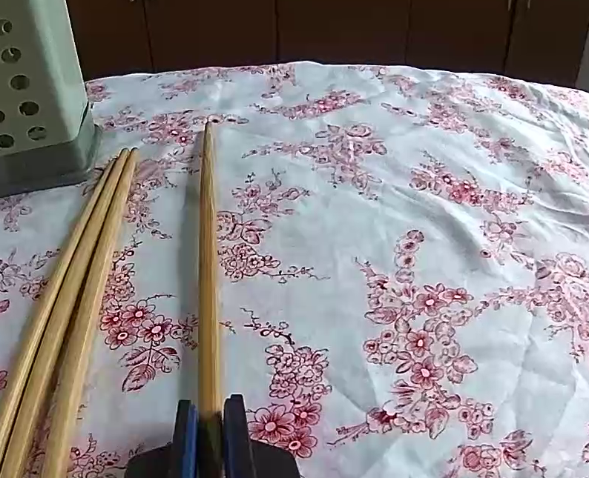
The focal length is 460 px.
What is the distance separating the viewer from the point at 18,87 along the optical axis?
0.565ft

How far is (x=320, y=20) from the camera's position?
126.9cm

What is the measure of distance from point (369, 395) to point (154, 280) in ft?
0.288

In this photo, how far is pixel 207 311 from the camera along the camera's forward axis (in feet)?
0.492

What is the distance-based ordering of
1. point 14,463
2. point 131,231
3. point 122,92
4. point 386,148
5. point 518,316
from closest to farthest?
1. point 14,463
2. point 518,316
3. point 131,231
4. point 386,148
5. point 122,92

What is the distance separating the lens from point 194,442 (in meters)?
0.095

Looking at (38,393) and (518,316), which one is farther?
(518,316)

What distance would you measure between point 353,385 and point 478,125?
8.37 inches

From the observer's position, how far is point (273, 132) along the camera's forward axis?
0.822 feet

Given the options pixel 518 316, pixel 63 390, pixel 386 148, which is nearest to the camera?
pixel 63 390

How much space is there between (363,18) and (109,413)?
1.390m

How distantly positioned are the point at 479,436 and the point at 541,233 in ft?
0.390

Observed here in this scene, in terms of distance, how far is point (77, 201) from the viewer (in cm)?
19.9

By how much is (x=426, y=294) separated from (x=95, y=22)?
4.339ft

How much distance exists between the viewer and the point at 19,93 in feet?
0.568

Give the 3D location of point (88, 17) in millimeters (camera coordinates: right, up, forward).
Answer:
(-556, 667, 1123)

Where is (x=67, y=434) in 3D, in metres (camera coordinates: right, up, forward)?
(-0.065, -0.057, 0.113)

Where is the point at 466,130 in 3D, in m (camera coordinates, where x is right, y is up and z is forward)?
(0.110, 0.070, 0.272)

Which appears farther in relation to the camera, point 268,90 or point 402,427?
point 268,90

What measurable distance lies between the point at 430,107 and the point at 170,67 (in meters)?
1.178

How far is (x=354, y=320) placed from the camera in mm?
155

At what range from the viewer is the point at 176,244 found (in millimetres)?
179

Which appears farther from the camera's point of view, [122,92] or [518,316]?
[122,92]
